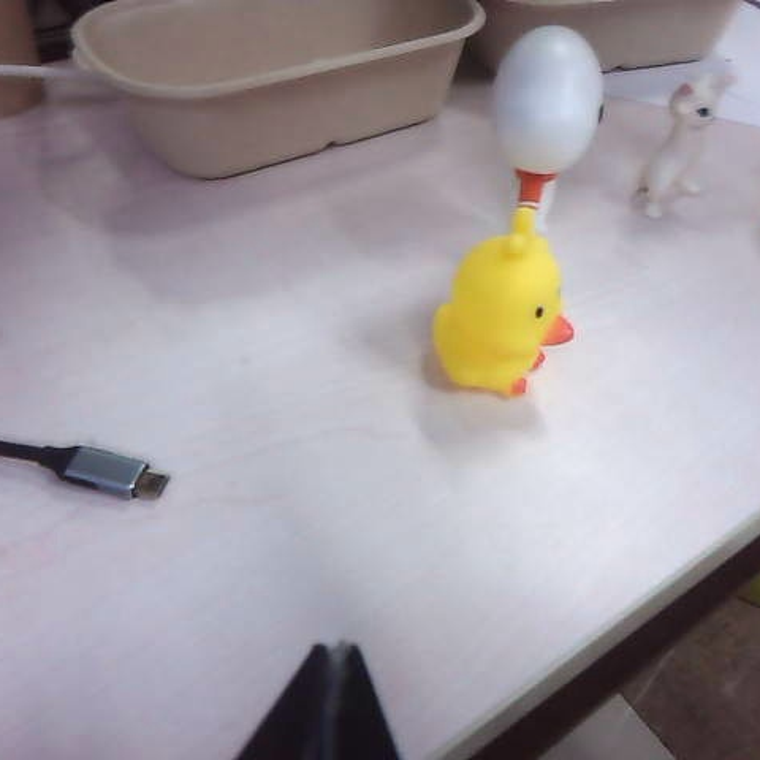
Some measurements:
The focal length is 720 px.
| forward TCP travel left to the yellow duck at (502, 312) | 14 cm |
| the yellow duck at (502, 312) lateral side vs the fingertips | right |
